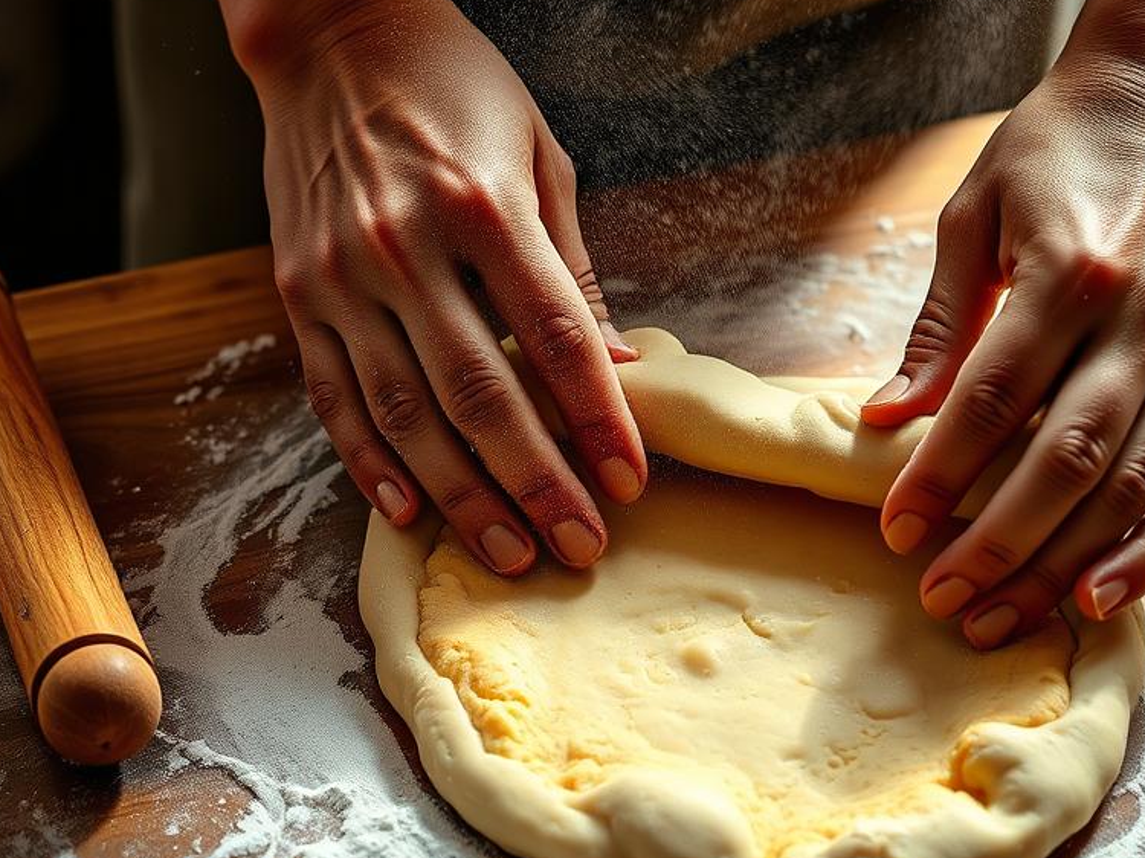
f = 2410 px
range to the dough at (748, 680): 70.8 centimetres
